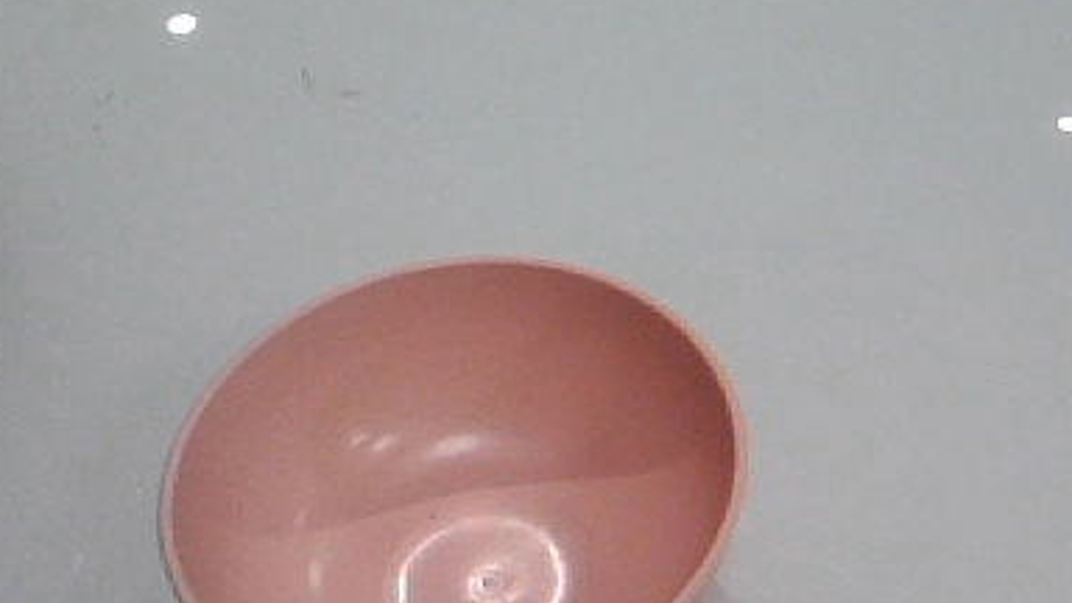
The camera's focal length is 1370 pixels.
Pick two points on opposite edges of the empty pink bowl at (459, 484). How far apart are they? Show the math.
Physical span ≈ 13.0 cm
Edge pixels: (180, 597), (718, 371)
Apparent span = sqrt((718 - 180)^2 + (597 - 371)^2) = 584 px
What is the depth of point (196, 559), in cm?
30.7
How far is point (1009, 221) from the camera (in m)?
0.455
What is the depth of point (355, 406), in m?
0.362
